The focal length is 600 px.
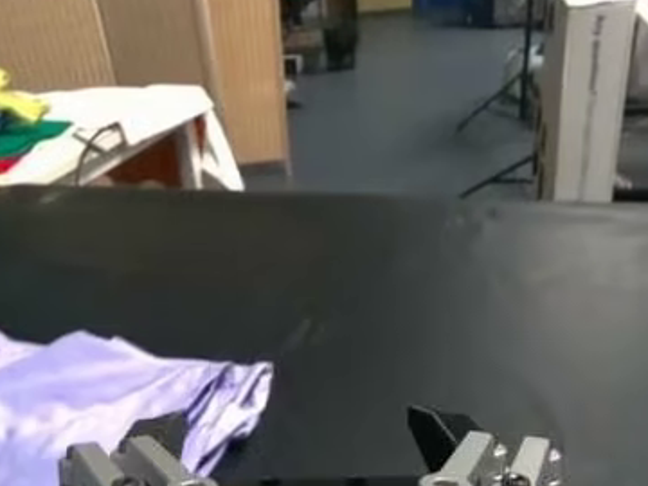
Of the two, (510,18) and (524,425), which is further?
(510,18)

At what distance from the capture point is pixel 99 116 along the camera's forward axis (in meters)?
1.180

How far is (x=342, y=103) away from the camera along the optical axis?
13.522ft

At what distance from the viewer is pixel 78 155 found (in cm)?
99.4

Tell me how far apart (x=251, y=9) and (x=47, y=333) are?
231.9 cm

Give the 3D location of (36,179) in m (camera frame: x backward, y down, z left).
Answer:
(-0.907, -0.101, 0.454)

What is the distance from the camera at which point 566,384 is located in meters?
0.390

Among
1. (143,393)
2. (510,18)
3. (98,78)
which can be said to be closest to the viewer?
(143,393)

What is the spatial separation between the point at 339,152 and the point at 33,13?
1.596 meters

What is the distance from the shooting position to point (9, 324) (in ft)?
1.688

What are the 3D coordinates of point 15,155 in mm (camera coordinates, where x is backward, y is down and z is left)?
(-929, -142, 501)

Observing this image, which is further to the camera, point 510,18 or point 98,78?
point 510,18

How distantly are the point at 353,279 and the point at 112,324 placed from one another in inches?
8.45

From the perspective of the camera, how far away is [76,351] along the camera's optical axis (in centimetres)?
39.1

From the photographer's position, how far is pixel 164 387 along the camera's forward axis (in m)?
0.365

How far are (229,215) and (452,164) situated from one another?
2393mm

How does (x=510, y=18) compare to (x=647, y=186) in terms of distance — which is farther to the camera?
(x=510, y=18)

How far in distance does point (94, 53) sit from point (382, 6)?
19.671 ft

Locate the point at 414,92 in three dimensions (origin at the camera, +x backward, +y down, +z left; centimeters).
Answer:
(-413.0, -100.4, -59.9)

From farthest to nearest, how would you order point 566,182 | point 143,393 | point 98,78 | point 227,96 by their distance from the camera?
point 227,96 → point 98,78 → point 566,182 → point 143,393

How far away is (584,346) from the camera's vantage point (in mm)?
422

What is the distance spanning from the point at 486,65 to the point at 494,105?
995mm

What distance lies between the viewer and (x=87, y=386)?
367mm
